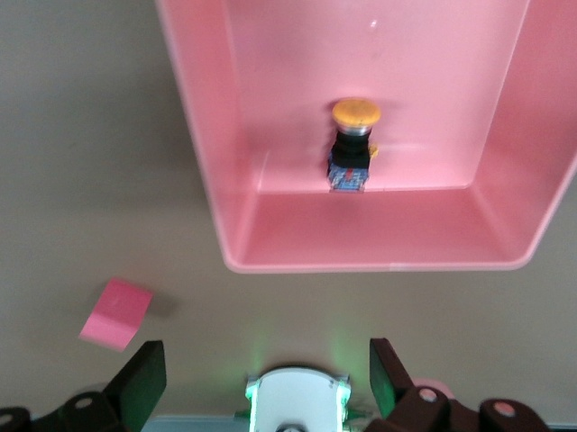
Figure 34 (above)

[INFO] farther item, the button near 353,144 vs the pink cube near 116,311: The pink cube.
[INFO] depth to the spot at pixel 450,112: 30.0 cm.
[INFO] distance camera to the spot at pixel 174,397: 71.3 cm.
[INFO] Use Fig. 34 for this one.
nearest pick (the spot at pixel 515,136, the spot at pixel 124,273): The spot at pixel 515,136.
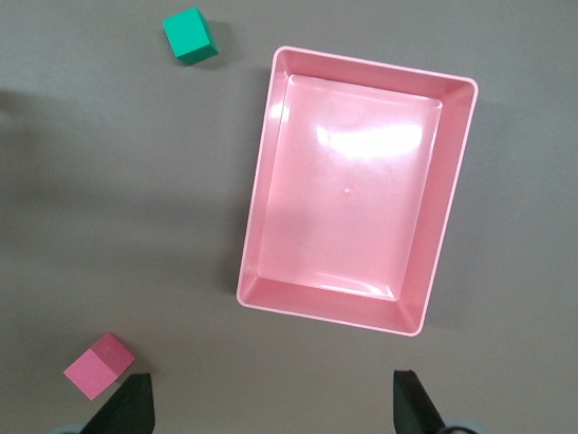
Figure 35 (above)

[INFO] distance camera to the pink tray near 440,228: 50.3 cm.
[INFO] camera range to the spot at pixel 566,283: 58.9 cm.
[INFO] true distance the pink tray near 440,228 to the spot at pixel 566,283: 25.5 cm.
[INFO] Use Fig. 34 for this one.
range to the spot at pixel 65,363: 64.2 cm.
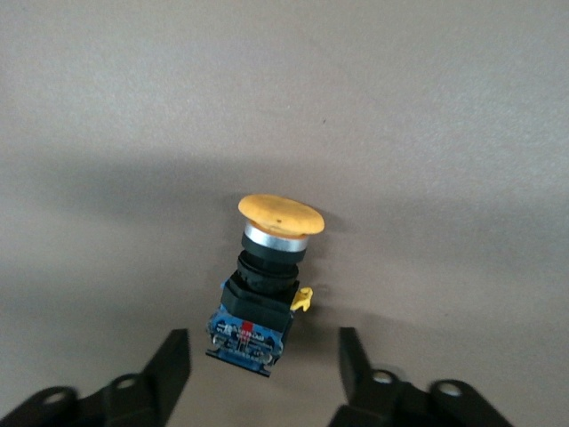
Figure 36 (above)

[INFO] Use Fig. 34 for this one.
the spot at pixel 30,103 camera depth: 31.7 cm.
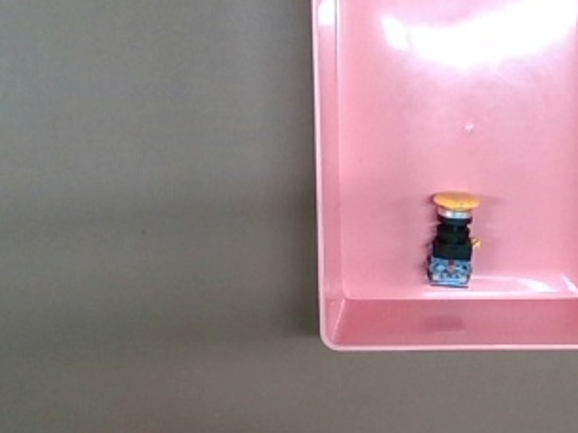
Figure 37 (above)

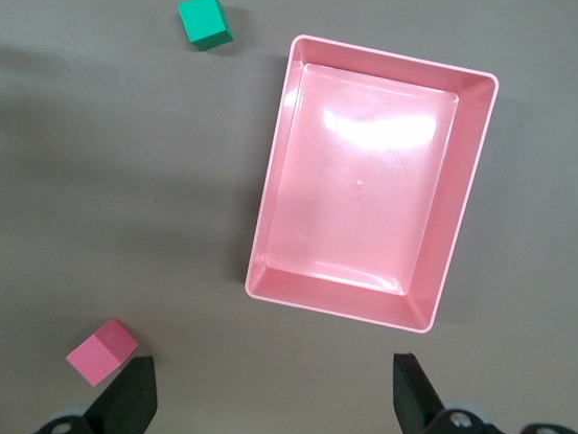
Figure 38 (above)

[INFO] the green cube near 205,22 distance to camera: 51.0 cm.
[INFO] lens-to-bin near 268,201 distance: 52.4 cm.
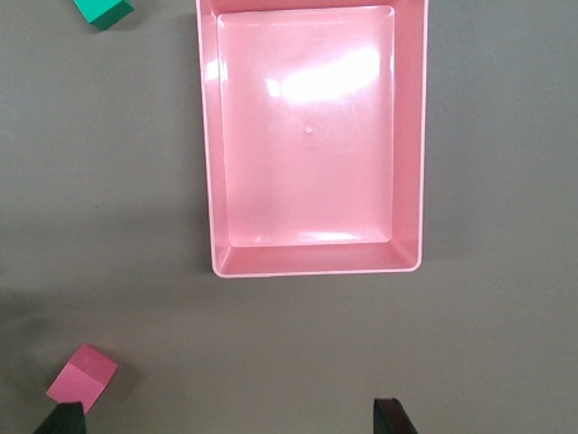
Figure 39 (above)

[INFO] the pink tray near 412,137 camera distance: 57.5 cm.
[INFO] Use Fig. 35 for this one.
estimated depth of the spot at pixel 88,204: 62.5 cm.
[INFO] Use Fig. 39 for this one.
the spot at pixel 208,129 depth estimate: 56.2 cm.
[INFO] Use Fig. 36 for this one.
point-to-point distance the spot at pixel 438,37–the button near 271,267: 12.5 cm.
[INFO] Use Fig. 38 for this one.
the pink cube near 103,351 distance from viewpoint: 59.2 cm.
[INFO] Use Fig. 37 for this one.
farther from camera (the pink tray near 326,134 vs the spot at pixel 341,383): The spot at pixel 341,383.
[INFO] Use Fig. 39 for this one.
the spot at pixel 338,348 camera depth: 69.7 cm.
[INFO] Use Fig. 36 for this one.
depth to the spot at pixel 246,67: 16.6 cm.
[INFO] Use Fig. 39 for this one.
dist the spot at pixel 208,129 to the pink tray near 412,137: 23.5 cm.
